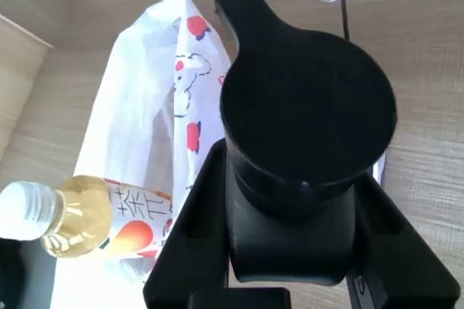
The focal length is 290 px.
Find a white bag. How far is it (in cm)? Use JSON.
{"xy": [150, 135], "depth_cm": 37.6}
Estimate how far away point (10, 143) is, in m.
0.596
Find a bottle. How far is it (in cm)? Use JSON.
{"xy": [99, 217], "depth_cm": 23.5}
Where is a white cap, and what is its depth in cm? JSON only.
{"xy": [26, 204], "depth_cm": 19.9}
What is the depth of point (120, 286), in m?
0.343
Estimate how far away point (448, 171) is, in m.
0.242
